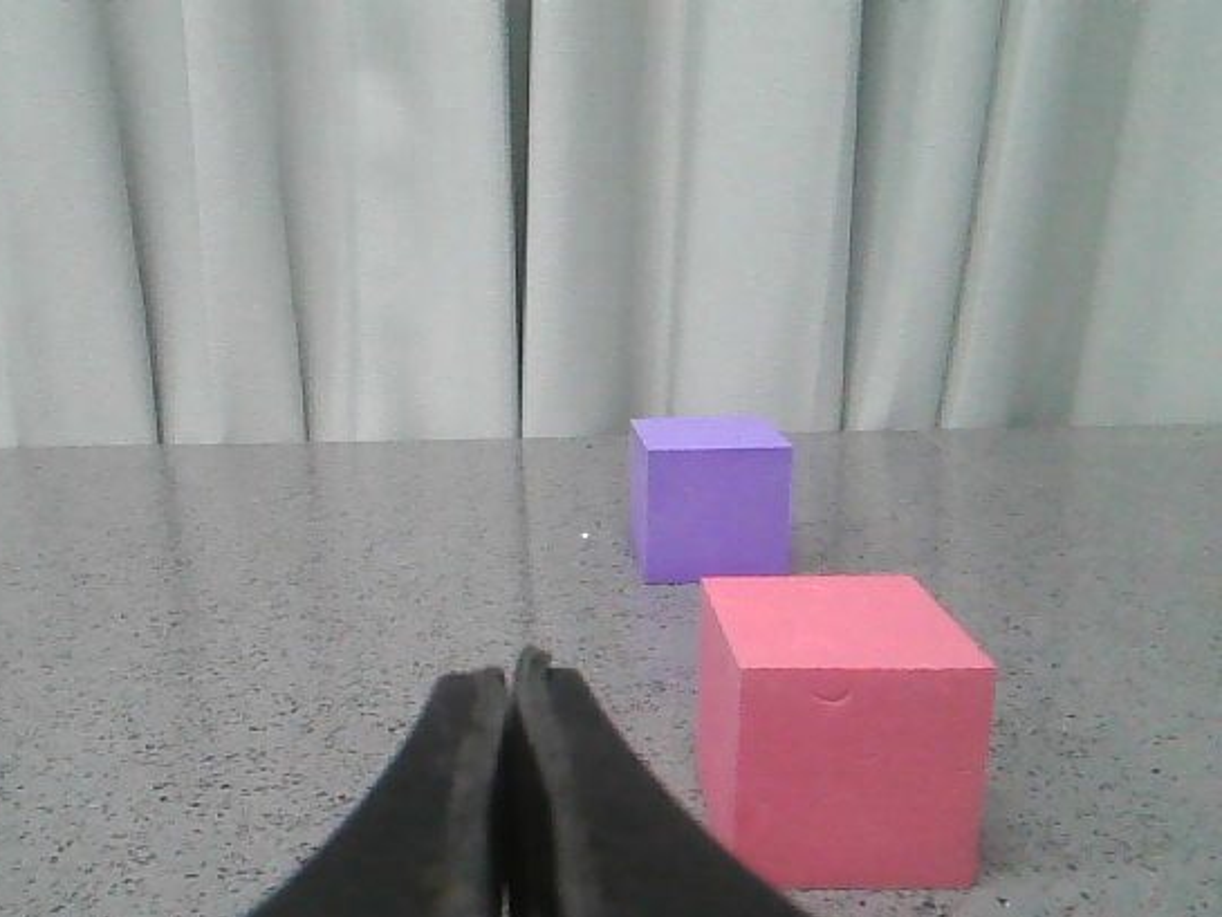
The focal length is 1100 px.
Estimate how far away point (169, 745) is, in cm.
35.5
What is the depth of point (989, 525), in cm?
54.1
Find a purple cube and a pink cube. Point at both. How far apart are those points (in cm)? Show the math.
Purple cube: pixel (707, 476), depth: about 45.9 cm
Pink cube: pixel (846, 693), depth: about 26.0 cm
Offset in the image plane: about 5.4 cm
Depth offset = 45.9 - 26.0 = 19.9 cm
Distance = sqrt(offset in the image plane^2 + depth offset^2) = sqrt(5.4^2 + 19.9^2) = 20.6 cm
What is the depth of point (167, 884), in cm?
28.6
